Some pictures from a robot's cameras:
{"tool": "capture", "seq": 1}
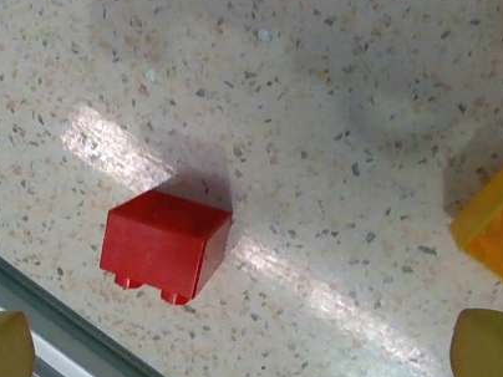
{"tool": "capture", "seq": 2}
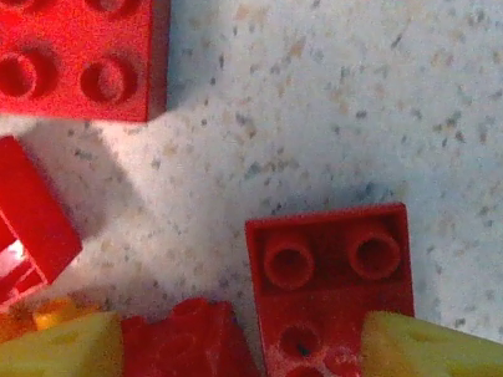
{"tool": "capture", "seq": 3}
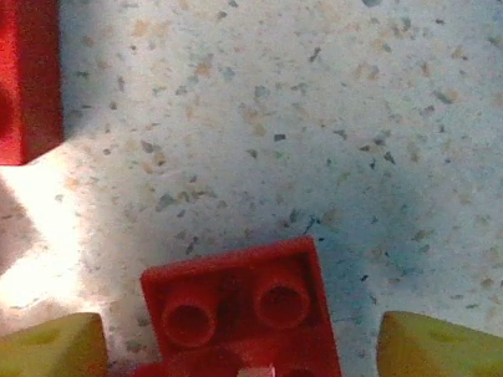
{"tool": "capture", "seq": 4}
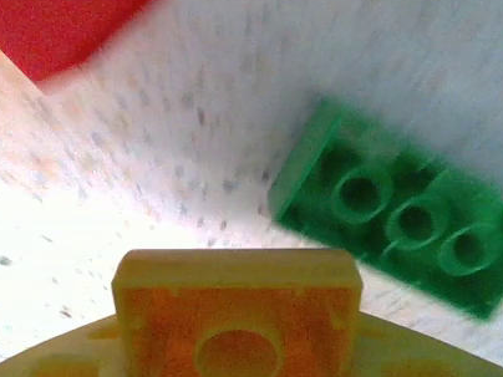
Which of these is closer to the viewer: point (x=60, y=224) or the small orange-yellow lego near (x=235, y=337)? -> The small orange-yellow lego near (x=235, y=337).
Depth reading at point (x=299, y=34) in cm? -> 12.2 centimeters.
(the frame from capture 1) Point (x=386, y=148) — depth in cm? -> 15.2 centimeters.
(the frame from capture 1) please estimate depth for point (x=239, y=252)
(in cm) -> 17.1 centimeters.
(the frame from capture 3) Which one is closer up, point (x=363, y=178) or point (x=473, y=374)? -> Point (x=473, y=374).
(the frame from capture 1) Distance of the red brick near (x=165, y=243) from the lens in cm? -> 14.2 centimeters.
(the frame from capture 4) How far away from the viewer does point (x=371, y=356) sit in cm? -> 7.4 centimeters.
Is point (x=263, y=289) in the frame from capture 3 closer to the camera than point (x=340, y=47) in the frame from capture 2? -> Yes.
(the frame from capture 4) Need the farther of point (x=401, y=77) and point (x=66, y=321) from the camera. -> Point (x=66, y=321).
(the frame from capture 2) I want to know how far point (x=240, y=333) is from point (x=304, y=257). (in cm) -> 3.4 centimeters.
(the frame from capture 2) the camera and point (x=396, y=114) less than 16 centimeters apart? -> Yes.
